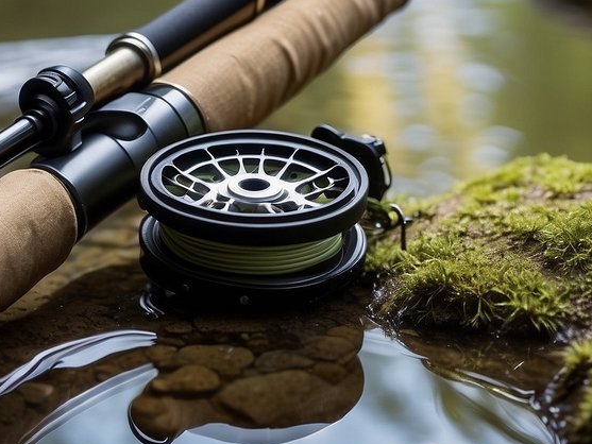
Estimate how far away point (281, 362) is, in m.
0.548
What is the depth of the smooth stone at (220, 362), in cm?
54.9
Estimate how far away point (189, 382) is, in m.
0.539
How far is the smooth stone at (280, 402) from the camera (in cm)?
53.0
